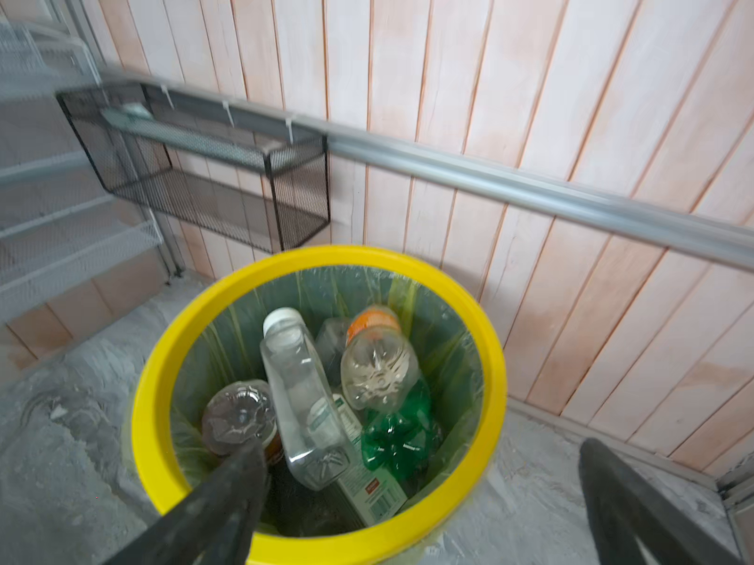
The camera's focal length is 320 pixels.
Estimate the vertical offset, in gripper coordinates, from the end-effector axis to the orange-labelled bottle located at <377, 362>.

9.8 centimeters down

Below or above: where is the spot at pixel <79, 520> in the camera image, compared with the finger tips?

below

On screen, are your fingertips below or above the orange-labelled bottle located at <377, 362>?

below

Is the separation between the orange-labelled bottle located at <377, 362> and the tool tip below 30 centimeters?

yes

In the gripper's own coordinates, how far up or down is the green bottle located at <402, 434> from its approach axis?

15.3 centimeters down

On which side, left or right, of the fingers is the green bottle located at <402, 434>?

left

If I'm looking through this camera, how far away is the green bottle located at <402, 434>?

27.7 centimeters

